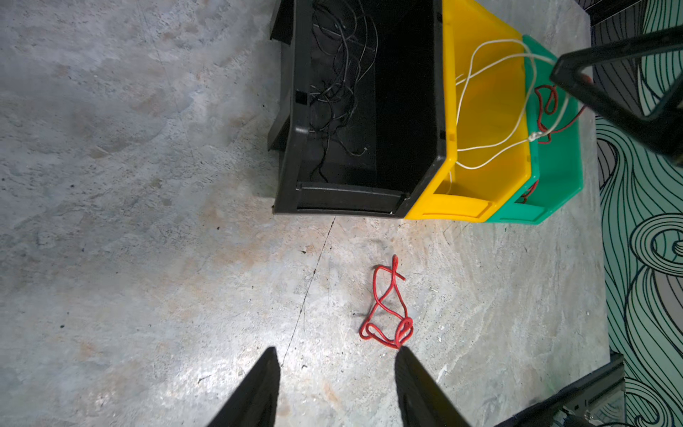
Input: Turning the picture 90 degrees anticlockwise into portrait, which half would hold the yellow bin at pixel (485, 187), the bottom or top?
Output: top
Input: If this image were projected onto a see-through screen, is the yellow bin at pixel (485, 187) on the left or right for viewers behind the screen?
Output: left
